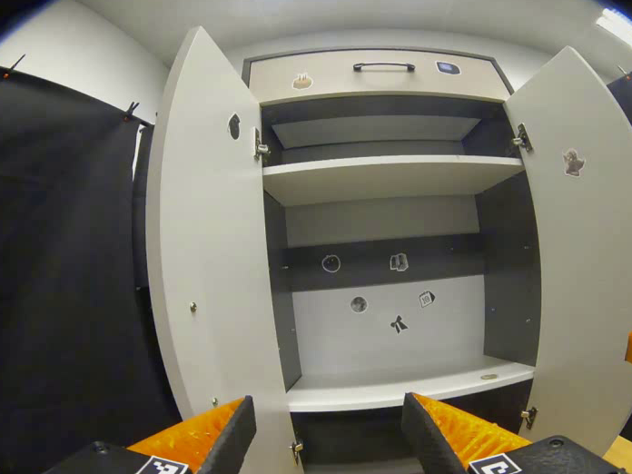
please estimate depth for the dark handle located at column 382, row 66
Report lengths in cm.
43.7 cm.

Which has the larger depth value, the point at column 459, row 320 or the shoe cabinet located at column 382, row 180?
The point at column 459, row 320.

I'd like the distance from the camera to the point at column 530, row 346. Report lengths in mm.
390 mm.

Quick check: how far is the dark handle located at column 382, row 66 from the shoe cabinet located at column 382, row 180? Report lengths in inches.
9.8 in.

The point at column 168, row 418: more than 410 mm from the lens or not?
Yes.

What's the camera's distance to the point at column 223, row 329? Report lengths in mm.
256 mm.

